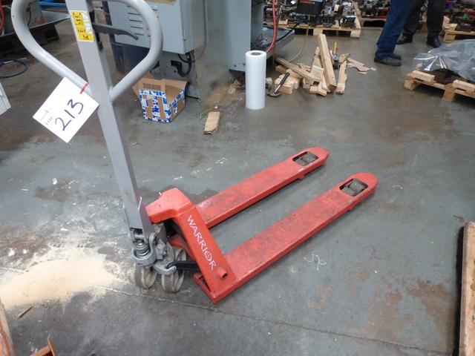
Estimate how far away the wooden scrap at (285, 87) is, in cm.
330.5
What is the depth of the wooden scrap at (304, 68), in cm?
374.8
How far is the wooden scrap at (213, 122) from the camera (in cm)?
279.3
